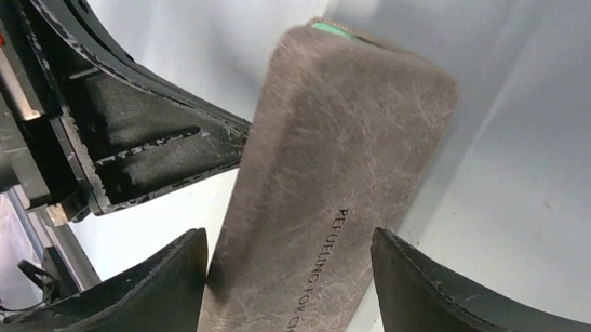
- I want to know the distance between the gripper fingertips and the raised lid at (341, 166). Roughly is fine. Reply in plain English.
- Roughly 4 centimetres.
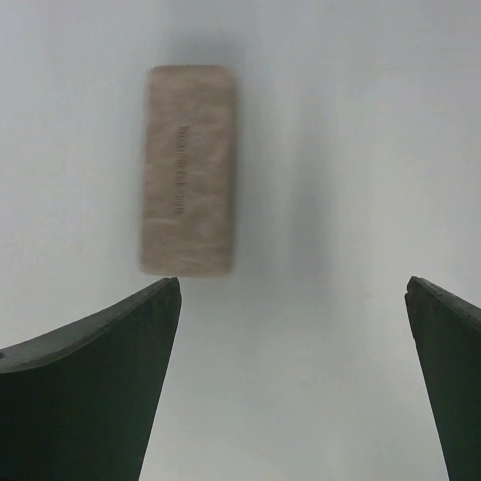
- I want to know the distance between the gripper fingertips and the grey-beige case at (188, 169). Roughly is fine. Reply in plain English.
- Roughly 18 centimetres.
